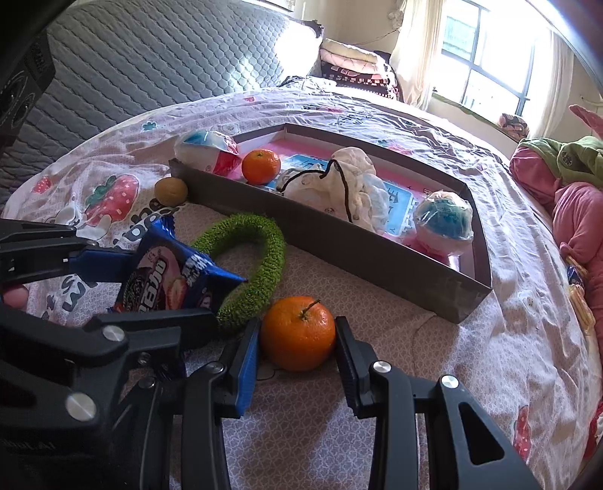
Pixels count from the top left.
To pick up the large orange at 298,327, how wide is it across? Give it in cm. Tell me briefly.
Edge to edge, the large orange at 298,327 spans 3.5 cm.
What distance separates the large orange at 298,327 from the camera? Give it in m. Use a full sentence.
The camera sees the large orange at 298,327 at a depth of 0.099 m.
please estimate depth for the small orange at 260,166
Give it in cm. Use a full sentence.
Relative to the camera, the small orange at 260,166 sits at a depth of 20.8 cm.
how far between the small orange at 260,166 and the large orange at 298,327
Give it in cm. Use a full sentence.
The direct distance between the small orange at 260,166 and the large orange at 298,327 works out to 16.8 cm.
